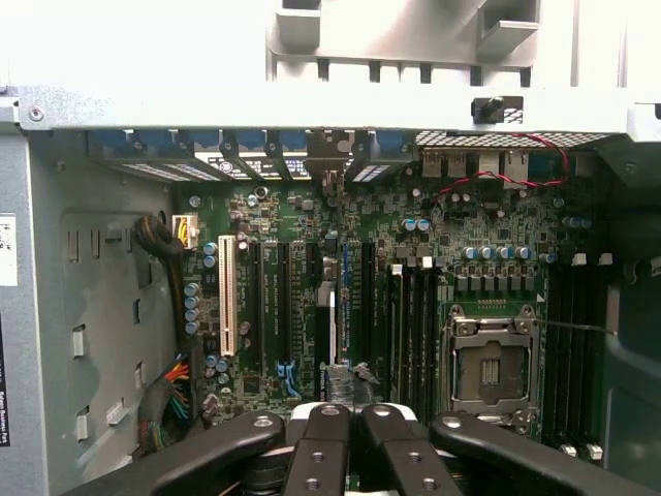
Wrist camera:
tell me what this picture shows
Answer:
a black robot gripper reaches into an open computer case with a green motherboard, expansion slots and some loose wires inside.
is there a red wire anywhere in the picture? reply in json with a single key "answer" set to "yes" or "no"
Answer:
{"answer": "yes"}
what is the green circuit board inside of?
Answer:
the green circuit board is inside an open metal computer case.
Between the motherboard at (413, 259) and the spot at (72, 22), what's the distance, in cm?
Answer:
29.9 centimetres
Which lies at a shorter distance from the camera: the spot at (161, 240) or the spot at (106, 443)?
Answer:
the spot at (106, 443)
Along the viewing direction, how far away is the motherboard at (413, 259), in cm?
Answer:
28.6 centimetres
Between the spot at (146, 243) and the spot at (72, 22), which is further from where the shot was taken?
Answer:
the spot at (72, 22)
